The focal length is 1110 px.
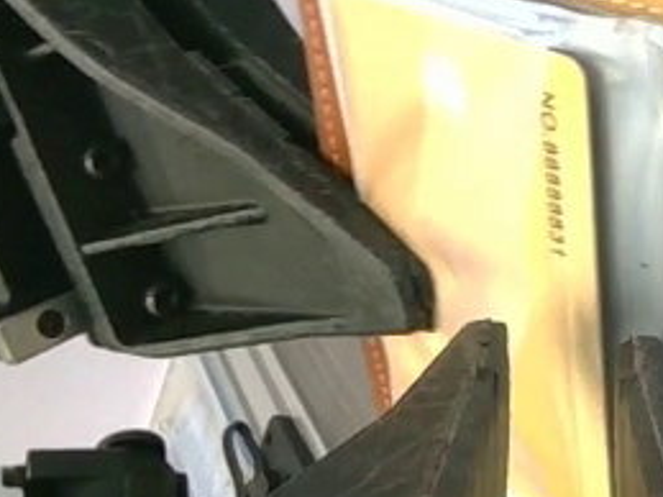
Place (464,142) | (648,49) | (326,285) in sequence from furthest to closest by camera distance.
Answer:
(326,285) > (464,142) > (648,49)

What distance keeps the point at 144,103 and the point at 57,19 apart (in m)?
0.02

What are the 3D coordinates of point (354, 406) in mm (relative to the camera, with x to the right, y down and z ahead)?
(14, 81, 585)

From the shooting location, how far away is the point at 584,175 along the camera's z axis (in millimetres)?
133

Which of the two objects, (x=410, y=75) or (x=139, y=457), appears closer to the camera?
(x=410, y=75)

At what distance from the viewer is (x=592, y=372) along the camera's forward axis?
146 mm

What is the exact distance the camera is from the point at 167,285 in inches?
9.15

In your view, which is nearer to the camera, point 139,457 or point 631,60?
point 631,60

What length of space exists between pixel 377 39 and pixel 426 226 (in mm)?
30

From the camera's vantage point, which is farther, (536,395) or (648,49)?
(536,395)

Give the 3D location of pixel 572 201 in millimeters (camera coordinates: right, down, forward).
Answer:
(30, -6, 137)

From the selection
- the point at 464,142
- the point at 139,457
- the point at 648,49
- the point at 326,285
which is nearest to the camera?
the point at 648,49

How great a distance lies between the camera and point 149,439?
583 millimetres

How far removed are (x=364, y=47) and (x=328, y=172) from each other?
3.1 centimetres

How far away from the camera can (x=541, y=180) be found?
0.466 ft

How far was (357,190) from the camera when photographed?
0.19 meters

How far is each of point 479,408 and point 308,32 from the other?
3.35 inches

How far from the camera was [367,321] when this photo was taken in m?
0.19

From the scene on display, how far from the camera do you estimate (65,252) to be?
23.4 cm

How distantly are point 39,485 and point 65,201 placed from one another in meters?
0.32

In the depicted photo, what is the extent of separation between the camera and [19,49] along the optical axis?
22.4 cm

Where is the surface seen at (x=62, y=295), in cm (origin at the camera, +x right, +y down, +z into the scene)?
(-5.2, 0.9, 23.9)
